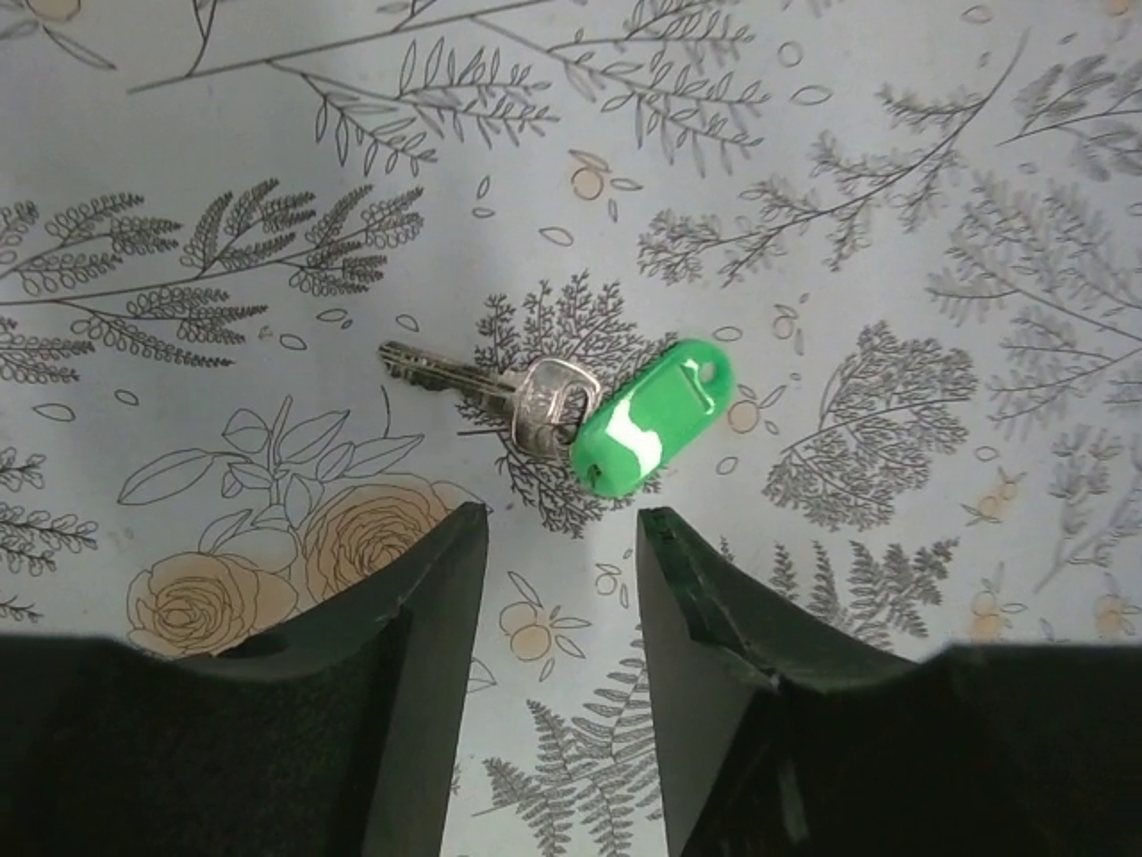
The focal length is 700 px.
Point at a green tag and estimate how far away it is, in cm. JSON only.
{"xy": [680, 393], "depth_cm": 17.6}
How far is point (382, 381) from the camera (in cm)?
15.7
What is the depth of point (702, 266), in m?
0.174
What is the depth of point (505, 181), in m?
0.156
